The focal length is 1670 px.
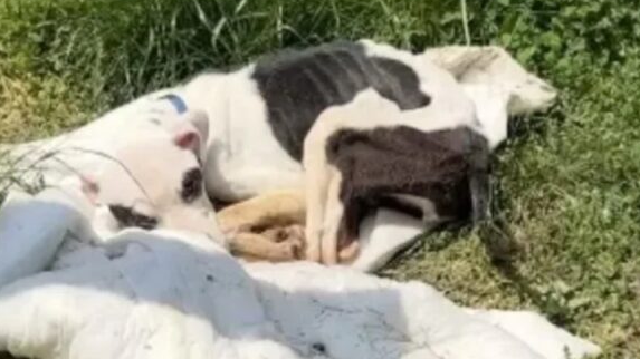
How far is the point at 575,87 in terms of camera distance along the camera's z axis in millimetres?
5053

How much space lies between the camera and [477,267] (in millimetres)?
4482

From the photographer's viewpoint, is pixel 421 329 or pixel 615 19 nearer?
pixel 421 329

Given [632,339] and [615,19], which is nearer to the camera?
[632,339]

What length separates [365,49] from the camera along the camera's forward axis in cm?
496

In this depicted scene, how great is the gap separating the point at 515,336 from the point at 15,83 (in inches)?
79.0

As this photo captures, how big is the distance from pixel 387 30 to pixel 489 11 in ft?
1.08

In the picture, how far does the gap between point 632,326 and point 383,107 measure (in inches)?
38.3

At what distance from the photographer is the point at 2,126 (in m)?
5.10

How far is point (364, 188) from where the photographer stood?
4551mm

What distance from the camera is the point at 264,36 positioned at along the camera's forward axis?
5.15 metres

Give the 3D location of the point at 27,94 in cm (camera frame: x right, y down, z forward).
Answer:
(-92, -27, 522)

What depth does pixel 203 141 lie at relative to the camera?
4663mm

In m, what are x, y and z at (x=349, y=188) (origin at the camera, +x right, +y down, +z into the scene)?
(0.08, 0.03, 4.55)

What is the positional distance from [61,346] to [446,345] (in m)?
0.90

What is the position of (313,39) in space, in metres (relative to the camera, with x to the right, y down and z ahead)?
(-0.02, -0.44, 5.23)

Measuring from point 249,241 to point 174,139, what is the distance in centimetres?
35

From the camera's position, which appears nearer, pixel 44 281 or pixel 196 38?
pixel 44 281

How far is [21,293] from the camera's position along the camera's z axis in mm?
3899

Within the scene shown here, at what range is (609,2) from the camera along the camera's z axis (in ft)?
17.2

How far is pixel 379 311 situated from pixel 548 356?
16.7 inches
